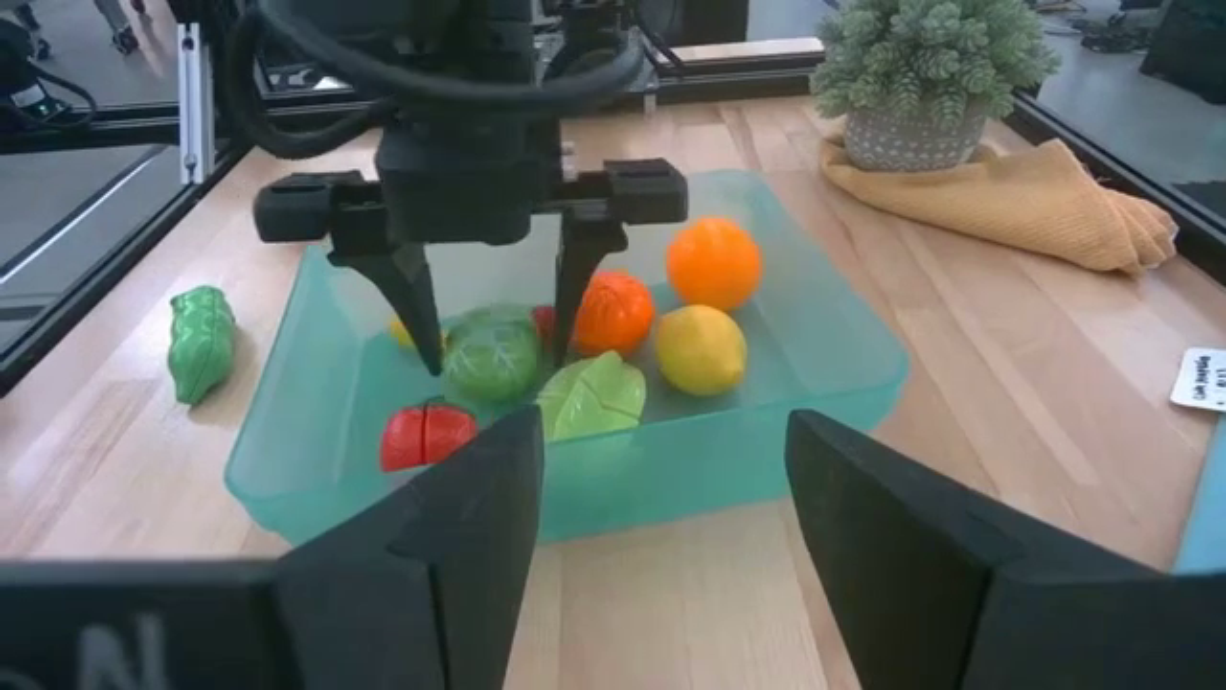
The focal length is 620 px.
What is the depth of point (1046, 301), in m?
0.358
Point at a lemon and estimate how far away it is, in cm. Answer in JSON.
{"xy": [700, 338], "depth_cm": 29.4}
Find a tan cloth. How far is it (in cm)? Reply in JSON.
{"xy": [1023, 200], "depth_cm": 39.8}
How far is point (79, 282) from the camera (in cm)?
43.3
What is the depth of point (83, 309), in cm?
42.2
